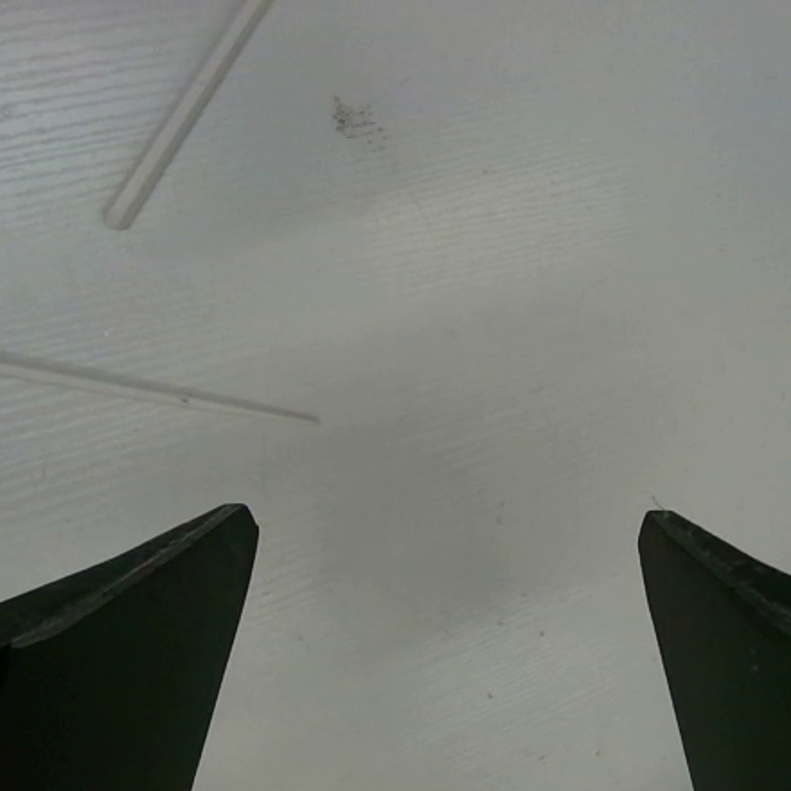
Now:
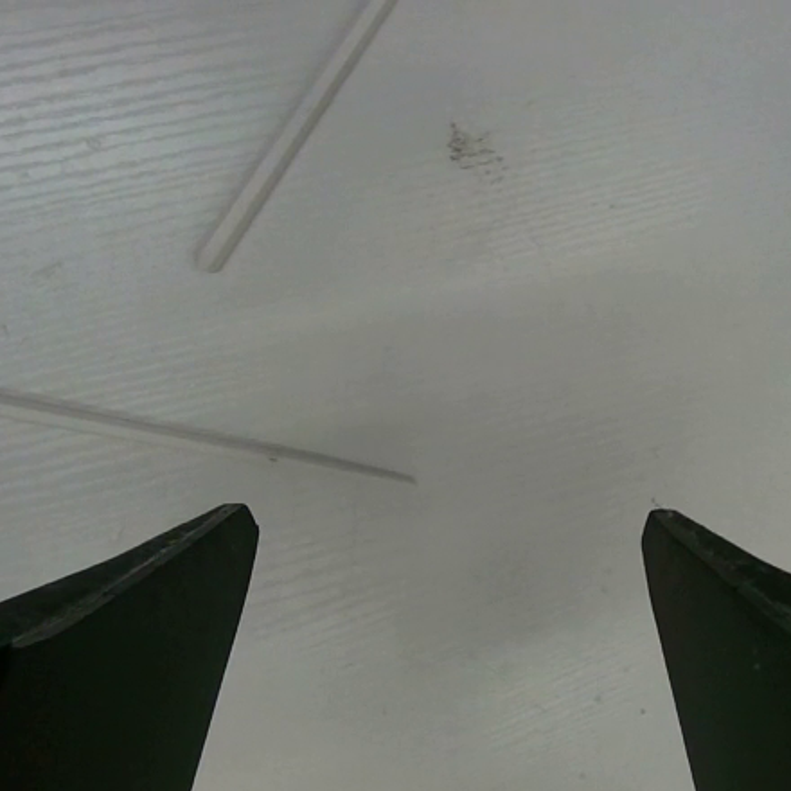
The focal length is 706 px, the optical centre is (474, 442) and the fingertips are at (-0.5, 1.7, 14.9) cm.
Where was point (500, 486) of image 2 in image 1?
[400, 426]
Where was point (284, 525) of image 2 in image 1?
[197, 465]
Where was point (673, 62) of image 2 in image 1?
[532, 46]
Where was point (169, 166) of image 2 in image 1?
[77, 133]
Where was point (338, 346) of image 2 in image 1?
[242, 296]
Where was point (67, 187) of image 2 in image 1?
out of view
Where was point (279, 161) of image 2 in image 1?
[179, 129]
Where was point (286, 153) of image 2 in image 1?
[185, 122]
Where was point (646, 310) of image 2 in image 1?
[523, 266]
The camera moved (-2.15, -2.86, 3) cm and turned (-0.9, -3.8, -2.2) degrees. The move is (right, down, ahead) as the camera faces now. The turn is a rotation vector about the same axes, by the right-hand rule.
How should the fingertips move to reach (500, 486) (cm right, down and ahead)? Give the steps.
In image 1: (400, 426)
Lens distortion: small
With the camera's turn undone = (400, 426) rotated by (0.9, 3.8, 2.2) degrees = (448, 413)
Shift in y = 413 - 486 = -73 px
Pixels from centre = 413 - 442 = -29 px
Depth = (focal length * move down - pixels from centre * move ahead) / shift = (706 * (-2.86) - (-29) * 3) / (-73) = (-2019.16 - (-87)) / (-73) = -1932.16 / (-73) = 26.5 cm
Right of the camera = (x - centre x) * depth / focal length = (500 - 474) * 26.5 / 706 = 1.0 cm
Down from the camera = (y - centre y) * depth / focal length = (486 - 442) * 26.5 / 706 = 1.7 cm
From the fingertips = (right, down, depth) - fingertips = (1.0, 1.7, 26.5) - (-0.5, 1.7, 14.9) = (1.5, 0.0, 11.6) cm
Would the fingertips close on that exact spot? no
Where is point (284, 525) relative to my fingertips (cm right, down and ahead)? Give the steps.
In image 1: (197, 465)
Lens distortion: small
With the camera's turn undone = (197, 465) rotated by (0.9, 3.8, 2.2) degrees = (249, 444)
Shift in y = 444 - 525 = -81 px
Pixels from centre = 444 - 442 = 2 px
Depth = (focal length * move down - pixels from centre * move ahead) / shift = (706 * (-2.86) - 2 * 3) / (-81) = (-2019.16 - 6) / (-81) = -2025.16 / (-81) = 25.0 cm
Right of the camera = (x - centre x) * depth / focal length = (284 - 474) * 25.0 / 706 = -6.7 cm
Down from the camera = (y - centre y) * depth / focal length = (525 - 442) * 25.0 / 706 = 2.9 cm
From the fingertips = (right, down, depth) - fingertips = (-6.7, 2.9, 25.0) - (-0.5, 1.7, 14.9) = (-6.2, 1.2, 10.1) cm
Would the fingertips close on that exact spot? no
